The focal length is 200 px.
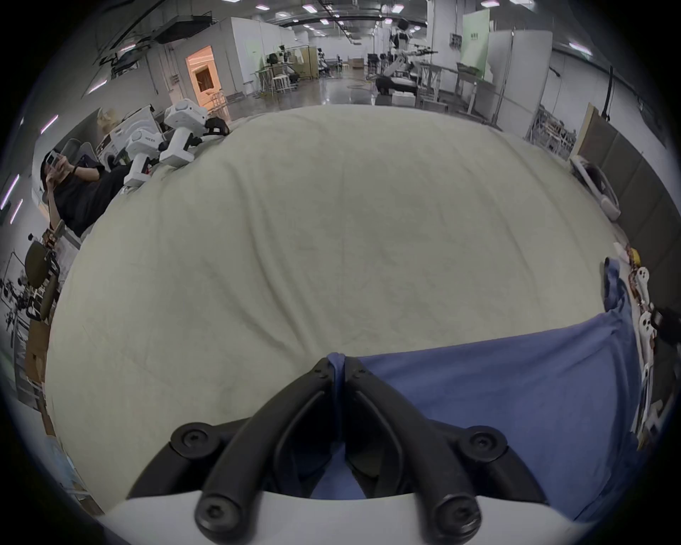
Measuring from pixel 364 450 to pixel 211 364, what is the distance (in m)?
0.129

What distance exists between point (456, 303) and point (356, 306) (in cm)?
8.4

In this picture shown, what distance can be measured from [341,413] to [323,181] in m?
0.247

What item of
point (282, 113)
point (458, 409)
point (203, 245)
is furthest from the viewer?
point (282, 113)

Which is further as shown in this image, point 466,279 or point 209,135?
point 209,135

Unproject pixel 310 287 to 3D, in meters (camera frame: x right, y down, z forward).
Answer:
(-0.025, 0.011, 0.163)

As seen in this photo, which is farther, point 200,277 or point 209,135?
point 209,135

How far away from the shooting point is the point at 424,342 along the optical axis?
5.30 inches

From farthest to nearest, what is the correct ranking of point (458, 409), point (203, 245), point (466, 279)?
point (203, 245) → point (466, 279) → point (458, 409)

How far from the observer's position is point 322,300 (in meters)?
0.156

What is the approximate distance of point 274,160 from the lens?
28.9 cm

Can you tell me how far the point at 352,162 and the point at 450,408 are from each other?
30.9 centimetres

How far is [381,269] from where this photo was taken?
16.9 cm

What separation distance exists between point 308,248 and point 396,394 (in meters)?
0.144

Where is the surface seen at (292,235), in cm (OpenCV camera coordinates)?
(-4.8, -3.7, 19.4)

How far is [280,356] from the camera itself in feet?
0.439

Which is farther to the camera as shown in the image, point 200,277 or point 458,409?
point 200,277

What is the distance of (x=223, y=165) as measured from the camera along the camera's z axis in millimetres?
309

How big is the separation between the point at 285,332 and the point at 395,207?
0.556 feet

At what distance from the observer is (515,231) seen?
19.0cm

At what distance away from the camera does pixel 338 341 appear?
0.455 feet

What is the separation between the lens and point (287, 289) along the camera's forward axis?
162 millimetres

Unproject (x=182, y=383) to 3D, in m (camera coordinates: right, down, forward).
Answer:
(-0.133, 0.092, 0.118)
